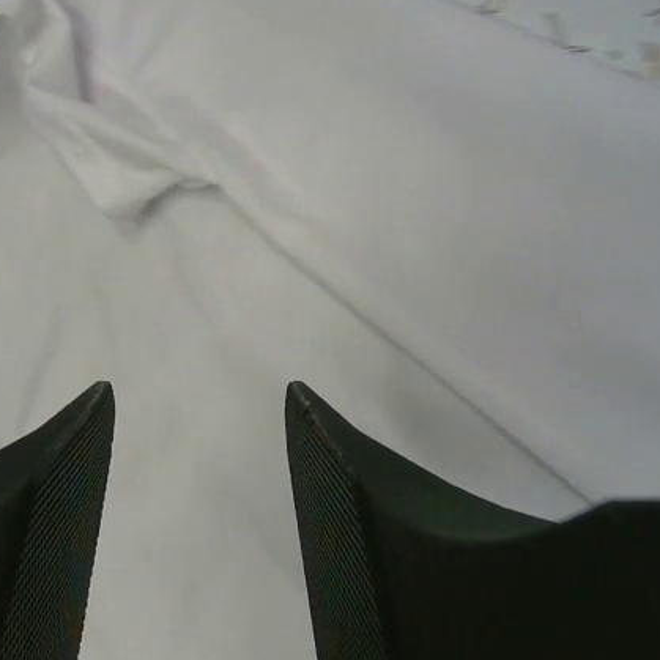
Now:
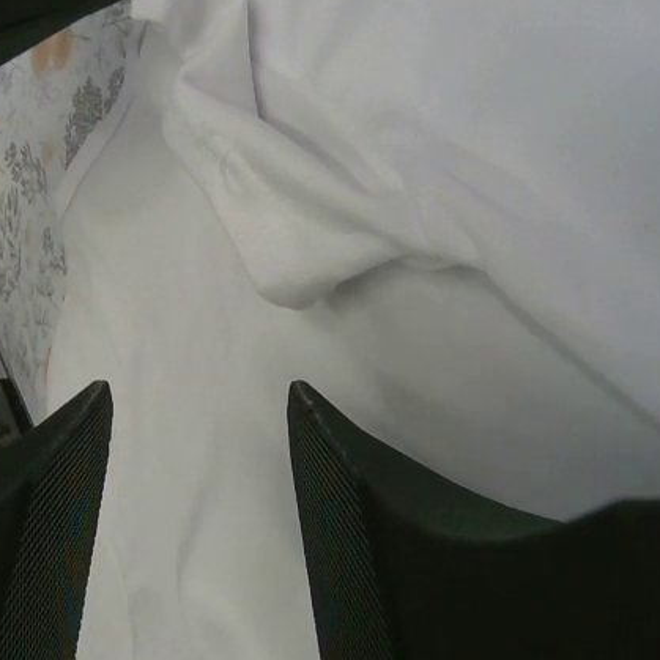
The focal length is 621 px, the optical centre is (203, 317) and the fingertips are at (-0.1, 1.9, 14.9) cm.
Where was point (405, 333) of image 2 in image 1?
[182, 233]
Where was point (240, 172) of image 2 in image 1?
[80, 138]
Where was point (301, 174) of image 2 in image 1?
[123, 133]
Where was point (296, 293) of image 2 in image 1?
[118, 207]
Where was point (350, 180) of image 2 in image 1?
[147, 138]
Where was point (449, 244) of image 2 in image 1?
[203, 172]
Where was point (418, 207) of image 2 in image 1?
[187, 151]
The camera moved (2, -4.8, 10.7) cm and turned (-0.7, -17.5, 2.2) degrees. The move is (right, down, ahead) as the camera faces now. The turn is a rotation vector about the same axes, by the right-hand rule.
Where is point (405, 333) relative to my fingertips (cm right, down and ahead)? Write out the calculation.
Match in image 1: (182, 233)
Lens distortion: small
With the camera's turn undone = (182, 233) rotated by (0.7, 17.5, -2.2) degrees = (372, 219)
Shift in y = 219 - 333 = -114 px
Pixels from centre = 219 - 317 = -98 px
Depth = (focal length * move down - pixels from centre * move ahead) / shift = (621 * (-4.8) - (-98) * 10.7) / (-114) = (-2980.8 - (-1048.6)) / (-114) = -1932.2 / (-114) = 16.9 cm
Right of the camera = (x - centre x) * depth / focal length = (405 - 203) * 16.9 / 621 = 5.5 cm
Down from the camera = (y - centre y) * depth / focal length = (333 - 317) * 16.9 / 621 = 0.4 cm
From the fingertips = (right, down, depth) - fingertips = (5.5, 0.4, 16.9) - (-0.1, 1.9, 14.9) = (5.6, -1.5, 2.0) cm
Between the fingers? no
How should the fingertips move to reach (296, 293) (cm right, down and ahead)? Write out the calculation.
Match in image 1: (118, 207)
Lens distortion: small
With the camera's turn undone = (118, 207) rotated by (0.7, 17.5, -2.2) degrees = (305, 198)
Shift in y = 198 - 293 = -95 px
Pixels from centre = 198 - 317 = -119 px
Depth = (focal length * move down - pixels from centre * move ahead) / shift = (621 * (-4.8) - (-119) * 10.7) / (-95) = (-2980.8 - (-1273.3)) / (-95) = -1707.5 / (-95) = 18.0 cm
Right of the camera = (x - centre x) * depth / focal length = (296 - 203) * 18.0 / 621 = 2.7 cm
Down from the camera = (y - centre y) * depth / focal length = (293 - 317) * 18.0 / 621 = -0.7 cm
From the fingertips = (right, down, depth) - fingertips = (2.7, -0.7, 18.0) - (-0.1, 1.9, 14.9) = (2.8, -2.6, 3.1) cm
Between the fingers? no
